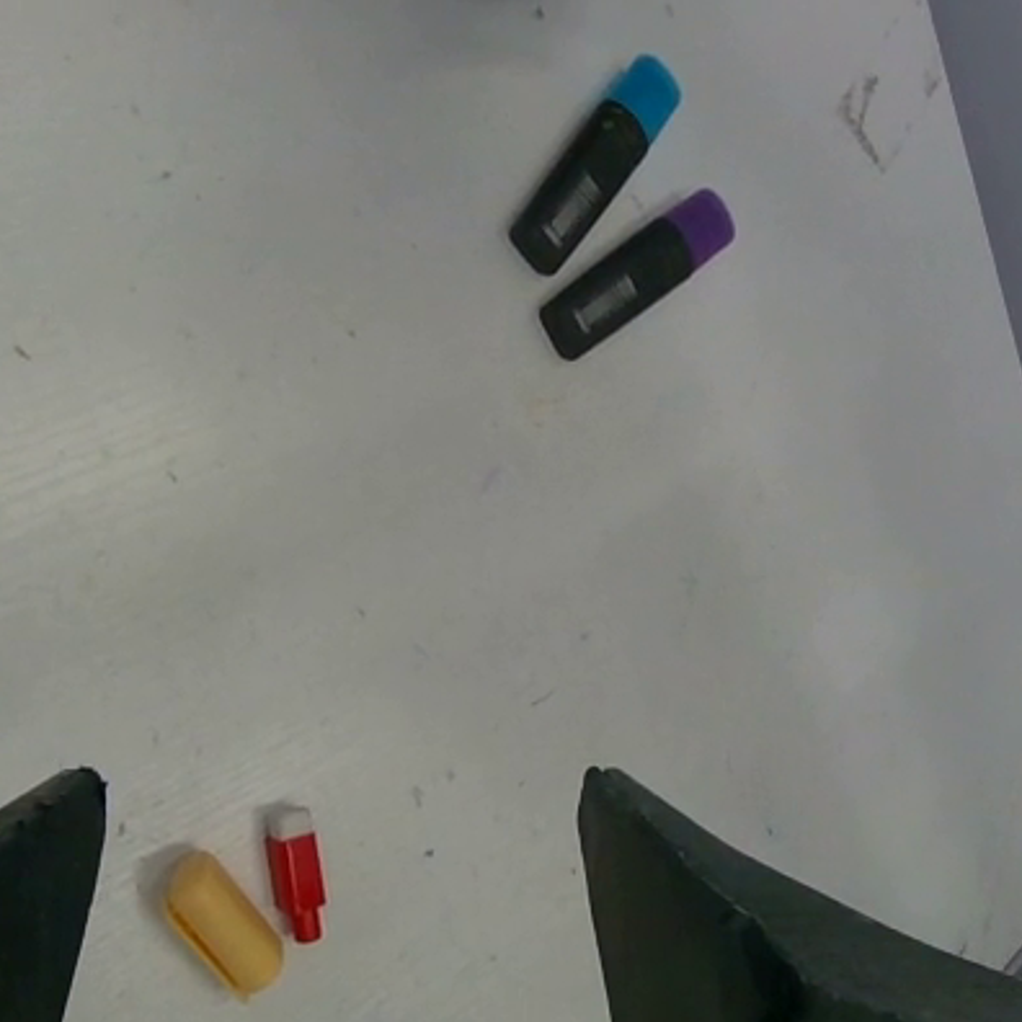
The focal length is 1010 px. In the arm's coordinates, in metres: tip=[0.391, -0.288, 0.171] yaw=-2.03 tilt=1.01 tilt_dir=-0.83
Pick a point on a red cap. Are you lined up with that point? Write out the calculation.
Red cap: at (290, 834)
Where the gripper would land, going straight down: (82, 736)
Gap right in the image ~ 0.061 m
Gap up in the image ~ -0.030 m
Image right, in the arm's axes = (cos(yaw), sin(yaw)) = (cos(-2.03), sin(-2.03)) = (-0.443, -0.896)
Image up, in the arm's axes = (-sin(yaw), cos(yaw)) = (0.896, -0.443)
Move = gap right * image right + gap up * image up = 0.061 * (-0.443, -0.896) + (-0.030) * (0.896, -0.443) = (-0.054, -0.041) m
Goal = tip + move = (0.391, -0.288) + (-0.054, -0.041) = (0.337, -0.329) m
Distance to move = sqrt((-0.054)**2 + (-0.041)**2) = 0.068 m
Lined up (within 0.02 m)? 0.068 >= 0.02, so no
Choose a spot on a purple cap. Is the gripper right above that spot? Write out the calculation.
Purple cap: at (703, 220)
Where the gripper would land, going straight down: (82, 736)
Gap right in the image ~ 0.233 m
Gap up in the image ~ 0.202 m
Image right, in the arm's axes = (cos(yaw), sin(yaw)) = (cos(-2.03), sin(-2.03)) = (-0.443, -0.896)
Image up, in the arm's axes = (-sin(yaw), cos(yaw)) = (0.896, -0.443)
Move = gap right * image right + gap up * image up = 0.233 * (-0.443, -0.896) + 0.202 * (0.896, -0.443) = (0.078, -0.298) m
Goal = tip + move = (0.391, -0.288) + (0.078, -0.298) = (0.469, -0.586) m
Distance to move = sqrt(0.078**2 + (-0.298)**2) = 0.308 m
Lined up (within 0.02 m)? 0.308 >= 0.02, so no
